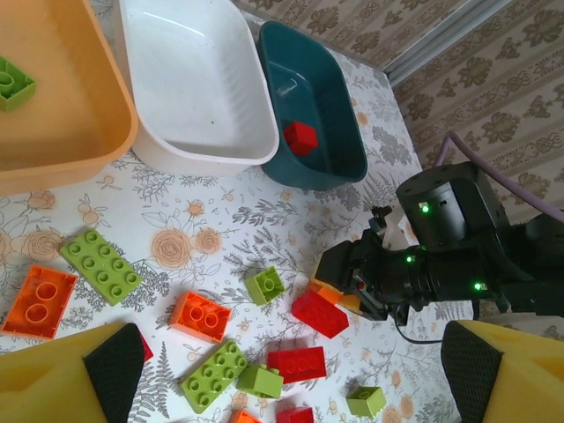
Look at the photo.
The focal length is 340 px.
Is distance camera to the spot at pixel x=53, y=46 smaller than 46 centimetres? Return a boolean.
True
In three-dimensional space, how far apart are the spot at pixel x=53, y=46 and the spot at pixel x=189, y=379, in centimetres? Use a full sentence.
The spot at pixel x=189, y=379 lies at a distance from the spot at pixel x=53, y=46 of about 34.2 centimetres.
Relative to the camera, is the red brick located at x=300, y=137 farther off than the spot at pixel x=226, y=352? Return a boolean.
True
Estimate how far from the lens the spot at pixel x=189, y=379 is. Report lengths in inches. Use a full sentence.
In camera coordinates, the spot at pixel x=189, y=379 has a depth of 11.7 inches.
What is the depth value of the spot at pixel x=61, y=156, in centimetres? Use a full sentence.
The distance from the camera to the spot at pixel x=61, y=156 is 30.3 centimetres.
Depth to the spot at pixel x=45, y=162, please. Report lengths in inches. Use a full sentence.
The z-distance from the camera to the spot at pixel x=45, y=162 is 11.6 inches.
